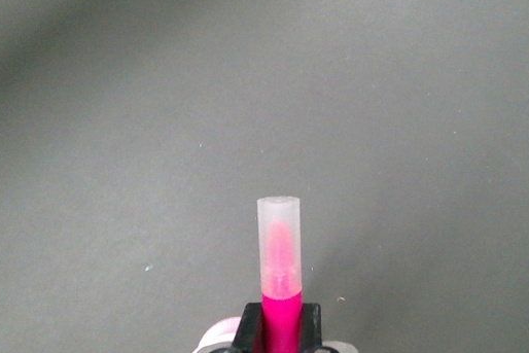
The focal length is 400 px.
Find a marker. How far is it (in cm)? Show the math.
Position in the image: (282, 314)
Edges: (263, 317), (301, 316)
Span in the image = sqrt((301 - 263)^2 + (317 - 316)^2) = 38 px
Real span: about 1.4 cm
Distance = focal length * real span / span in the image = 400 * 1.4 / 38 = 14.7 cm
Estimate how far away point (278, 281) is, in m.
0.146
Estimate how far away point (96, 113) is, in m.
0.412
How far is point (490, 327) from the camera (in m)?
0.451
